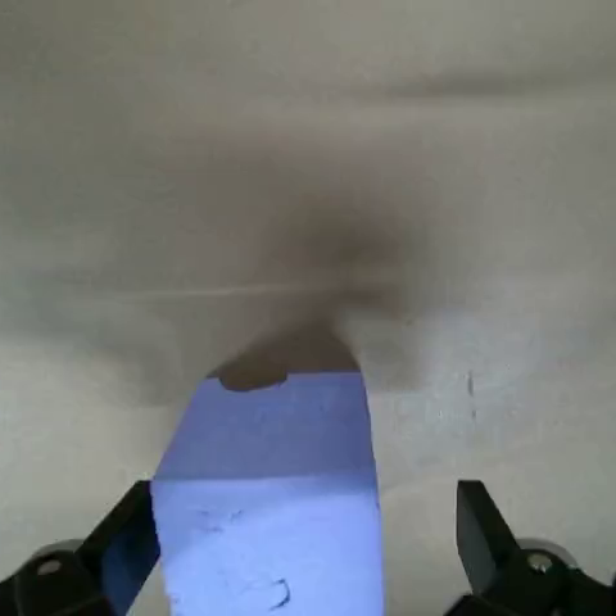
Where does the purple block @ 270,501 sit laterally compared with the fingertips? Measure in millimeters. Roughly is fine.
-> left: 9 millimetres
